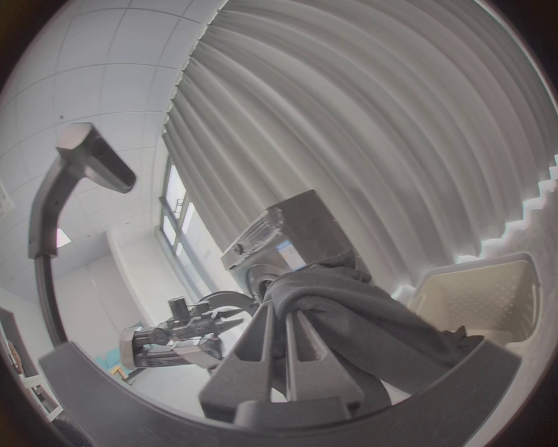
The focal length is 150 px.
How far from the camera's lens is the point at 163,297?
2832mm

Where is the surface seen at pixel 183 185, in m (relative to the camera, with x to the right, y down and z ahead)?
(-1.135, -0.445, 1.575)

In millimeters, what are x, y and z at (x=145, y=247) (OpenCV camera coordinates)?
(-3524, 632, 3116)

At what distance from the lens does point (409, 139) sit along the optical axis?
51.9 centimetres

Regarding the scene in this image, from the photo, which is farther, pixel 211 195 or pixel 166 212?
pixel 166 212

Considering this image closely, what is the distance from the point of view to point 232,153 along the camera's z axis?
113.2cm

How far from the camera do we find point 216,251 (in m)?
2.317

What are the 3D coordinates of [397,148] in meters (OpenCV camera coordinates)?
(0.530, -0.336, 0.530)

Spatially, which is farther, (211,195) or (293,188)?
(211,195)

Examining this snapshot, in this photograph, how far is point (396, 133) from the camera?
0.541 meters

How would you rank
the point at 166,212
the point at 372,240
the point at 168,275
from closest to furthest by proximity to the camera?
1. the point at 372,240
2. the point at 166,212
3. the point at 168,275

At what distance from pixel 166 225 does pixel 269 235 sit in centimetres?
373.9

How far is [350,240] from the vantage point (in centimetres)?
78.7

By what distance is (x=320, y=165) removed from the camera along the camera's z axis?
0.820 m

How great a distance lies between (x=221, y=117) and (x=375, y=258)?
4.852ft

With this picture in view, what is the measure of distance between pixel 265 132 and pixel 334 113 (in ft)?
1.389

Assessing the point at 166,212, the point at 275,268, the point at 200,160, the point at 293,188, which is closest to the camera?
the point at 275,268

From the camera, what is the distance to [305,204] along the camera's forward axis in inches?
27.28

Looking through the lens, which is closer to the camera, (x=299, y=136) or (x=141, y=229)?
(x=299, y=136)

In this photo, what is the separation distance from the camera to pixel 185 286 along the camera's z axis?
3.338 metres

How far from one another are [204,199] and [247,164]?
0.634 meters

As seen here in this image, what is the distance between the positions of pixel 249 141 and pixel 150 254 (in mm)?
4054

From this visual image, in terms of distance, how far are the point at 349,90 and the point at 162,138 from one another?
2.526m
